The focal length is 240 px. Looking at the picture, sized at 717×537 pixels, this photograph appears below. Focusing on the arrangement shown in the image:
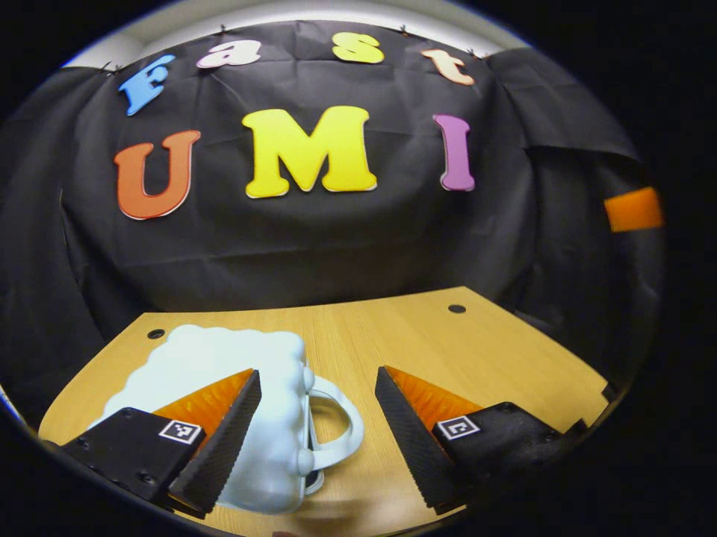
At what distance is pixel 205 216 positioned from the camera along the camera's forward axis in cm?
51.9

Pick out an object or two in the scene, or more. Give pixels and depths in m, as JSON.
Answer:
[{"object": "light wooden tabletop", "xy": [486, 350], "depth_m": 0.409}]

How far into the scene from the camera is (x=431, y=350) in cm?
42.9

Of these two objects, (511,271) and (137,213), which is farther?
(511,271)

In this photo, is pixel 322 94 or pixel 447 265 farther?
pixel 447 265

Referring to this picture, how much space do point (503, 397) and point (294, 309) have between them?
21.23 inches

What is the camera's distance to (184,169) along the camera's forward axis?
471mm

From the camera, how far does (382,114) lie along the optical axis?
56.0 cm

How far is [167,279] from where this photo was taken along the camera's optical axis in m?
0.524

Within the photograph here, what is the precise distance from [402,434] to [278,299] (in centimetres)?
60.0

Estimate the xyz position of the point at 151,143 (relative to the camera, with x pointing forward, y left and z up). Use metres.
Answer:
(0.415, 0.591, 0.445)

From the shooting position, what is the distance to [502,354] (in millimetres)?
391

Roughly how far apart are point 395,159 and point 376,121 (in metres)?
0.144

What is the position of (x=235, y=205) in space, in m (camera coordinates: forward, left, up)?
(0.532, 0.308, 0.188)

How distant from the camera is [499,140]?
2.157 ft

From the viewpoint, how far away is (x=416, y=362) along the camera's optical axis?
39.8 cm

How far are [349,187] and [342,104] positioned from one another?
30.0cm
